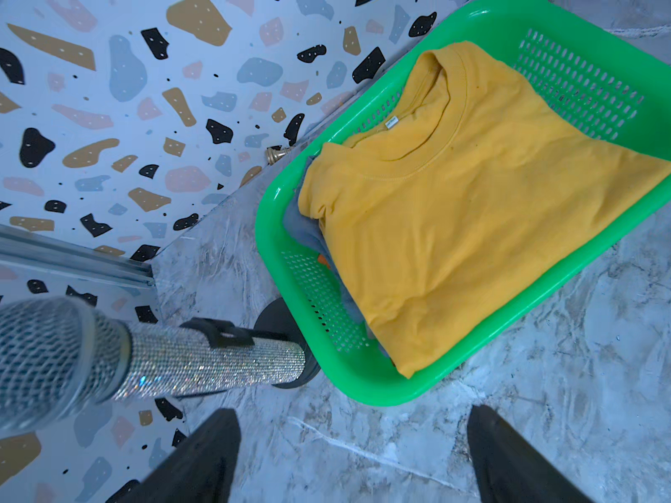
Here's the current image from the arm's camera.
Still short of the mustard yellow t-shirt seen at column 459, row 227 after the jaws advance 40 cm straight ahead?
nope
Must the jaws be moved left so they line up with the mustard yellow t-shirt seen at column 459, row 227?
nope
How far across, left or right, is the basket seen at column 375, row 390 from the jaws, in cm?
right: 1.8 cm
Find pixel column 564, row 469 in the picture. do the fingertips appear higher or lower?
higher
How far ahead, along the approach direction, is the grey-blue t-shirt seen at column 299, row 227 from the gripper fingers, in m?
0.228 m
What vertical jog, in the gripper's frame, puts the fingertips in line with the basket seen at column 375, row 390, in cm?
down: 11.7 cm
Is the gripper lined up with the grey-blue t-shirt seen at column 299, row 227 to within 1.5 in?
nope
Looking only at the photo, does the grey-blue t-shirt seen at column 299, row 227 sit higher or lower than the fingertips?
higher
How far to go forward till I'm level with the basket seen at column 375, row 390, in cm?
10.7 cm
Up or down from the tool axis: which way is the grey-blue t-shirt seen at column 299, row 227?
down
